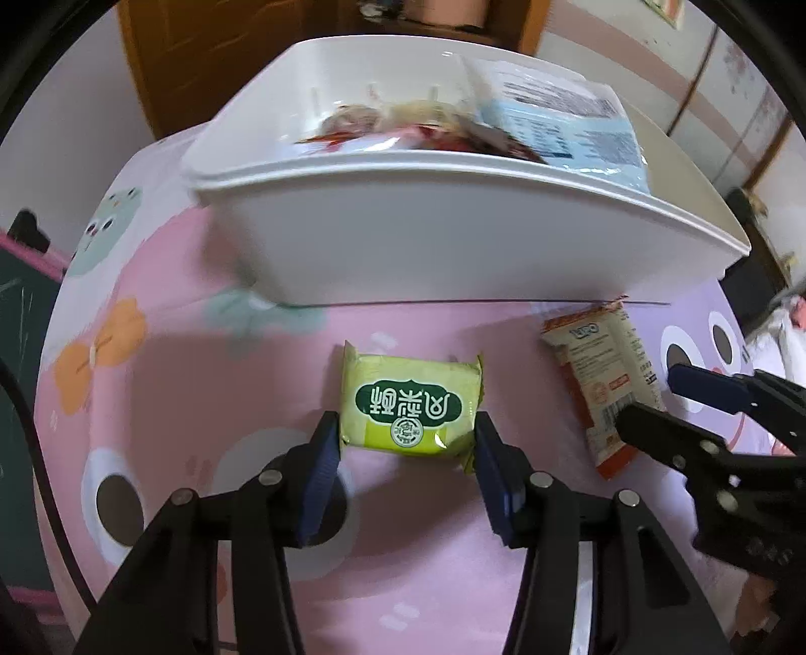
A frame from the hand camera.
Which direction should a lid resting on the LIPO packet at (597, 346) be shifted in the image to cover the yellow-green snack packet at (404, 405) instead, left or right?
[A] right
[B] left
[B]
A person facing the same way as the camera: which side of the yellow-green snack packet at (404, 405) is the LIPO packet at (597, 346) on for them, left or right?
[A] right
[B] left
[A]
